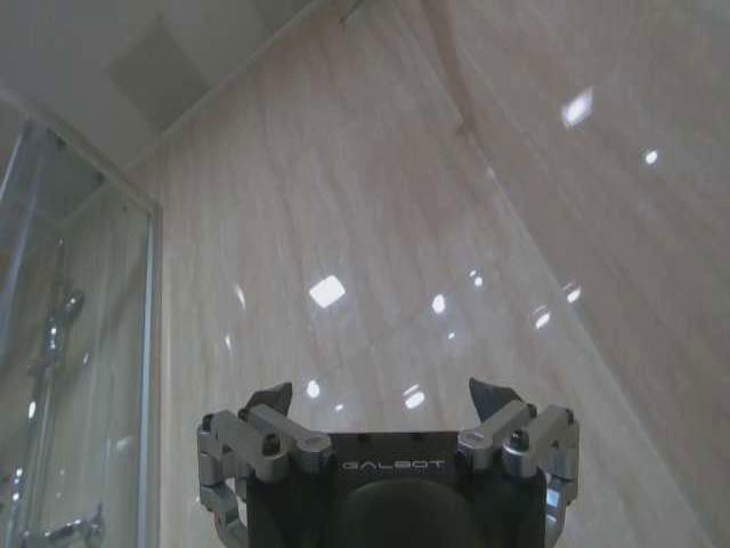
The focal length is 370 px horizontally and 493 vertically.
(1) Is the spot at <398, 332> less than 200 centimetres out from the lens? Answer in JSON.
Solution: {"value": true}
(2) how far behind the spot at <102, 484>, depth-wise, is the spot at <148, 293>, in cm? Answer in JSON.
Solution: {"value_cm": 34.9}
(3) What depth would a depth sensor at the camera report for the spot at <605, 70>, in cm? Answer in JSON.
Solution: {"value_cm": 37.8}
